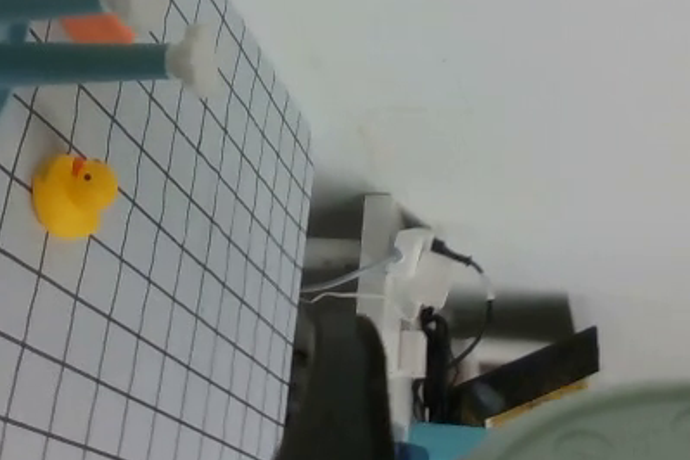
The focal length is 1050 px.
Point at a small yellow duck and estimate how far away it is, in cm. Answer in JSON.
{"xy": [73, 187], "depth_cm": 54.6}
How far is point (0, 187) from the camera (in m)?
0.53
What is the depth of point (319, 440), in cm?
8.7
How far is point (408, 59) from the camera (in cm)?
90.9
